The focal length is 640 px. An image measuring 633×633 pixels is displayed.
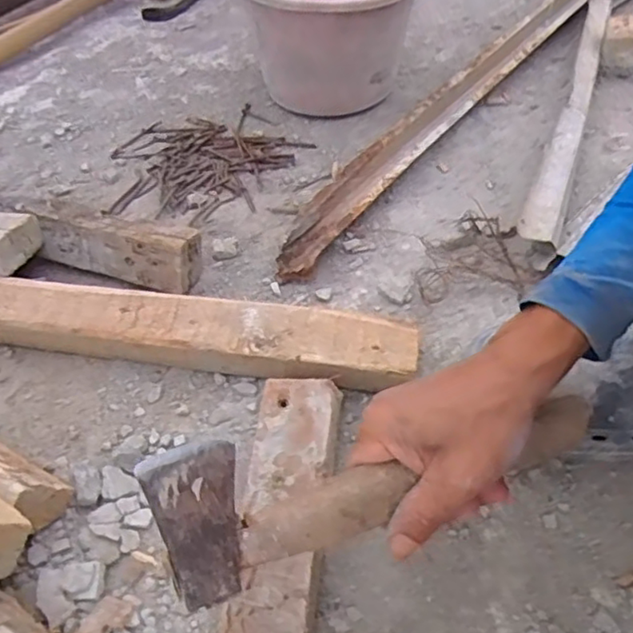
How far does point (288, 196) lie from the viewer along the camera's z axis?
68.1 centimetres

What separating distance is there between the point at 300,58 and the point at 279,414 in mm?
425

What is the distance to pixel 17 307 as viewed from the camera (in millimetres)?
543

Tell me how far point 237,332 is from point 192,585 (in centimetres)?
22.0

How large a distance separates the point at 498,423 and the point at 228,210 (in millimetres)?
412

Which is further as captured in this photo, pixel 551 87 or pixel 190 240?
pixel 551 87

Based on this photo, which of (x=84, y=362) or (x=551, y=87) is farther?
(x=551, y=87)

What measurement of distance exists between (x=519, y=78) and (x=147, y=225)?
525mm

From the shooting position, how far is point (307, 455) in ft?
1.420

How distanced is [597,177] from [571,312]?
0.378 m

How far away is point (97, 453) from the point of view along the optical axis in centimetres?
48.7

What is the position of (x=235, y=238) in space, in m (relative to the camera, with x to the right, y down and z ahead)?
(-0.082, -0.078, 0.641)

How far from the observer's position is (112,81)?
2.918ft

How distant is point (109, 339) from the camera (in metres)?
0.522

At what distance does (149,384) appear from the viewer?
0.528 m

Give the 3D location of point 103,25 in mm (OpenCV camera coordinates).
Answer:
(-345, -470, 1016)

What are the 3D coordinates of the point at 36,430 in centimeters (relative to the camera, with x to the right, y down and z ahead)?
(-22.4, 9.1, 50.7)

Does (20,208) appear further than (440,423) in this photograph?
Yes

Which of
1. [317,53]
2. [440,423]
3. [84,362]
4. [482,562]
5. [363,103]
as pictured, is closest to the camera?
[440,423]

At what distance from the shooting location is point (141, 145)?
0.768 m

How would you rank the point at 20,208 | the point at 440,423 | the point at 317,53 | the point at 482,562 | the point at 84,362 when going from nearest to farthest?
the point at 440,423 → the point at 482,562 → the point at 84,362 → the point at 20,208 → the point at 317,53

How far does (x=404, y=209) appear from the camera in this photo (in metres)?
0.653

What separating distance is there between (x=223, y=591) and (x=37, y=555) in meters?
0.166
